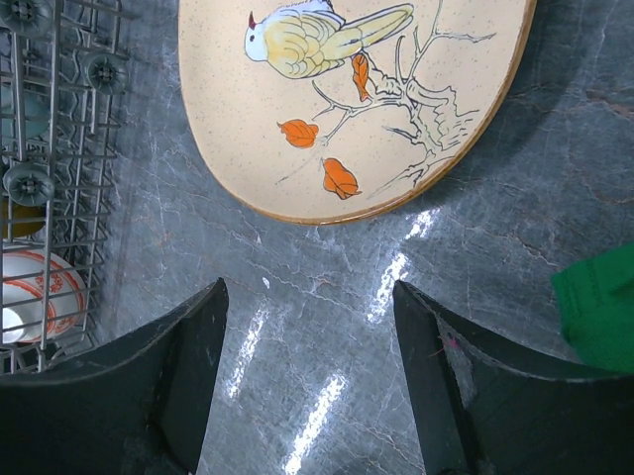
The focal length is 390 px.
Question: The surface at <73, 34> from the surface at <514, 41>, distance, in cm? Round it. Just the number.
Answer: 44

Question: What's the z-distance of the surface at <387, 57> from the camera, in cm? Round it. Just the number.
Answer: 17

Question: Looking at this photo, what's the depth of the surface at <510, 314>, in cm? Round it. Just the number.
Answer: 15

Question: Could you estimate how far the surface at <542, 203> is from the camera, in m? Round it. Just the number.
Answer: 0.14

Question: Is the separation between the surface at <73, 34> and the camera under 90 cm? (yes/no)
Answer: Yes

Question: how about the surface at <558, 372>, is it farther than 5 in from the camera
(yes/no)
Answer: No

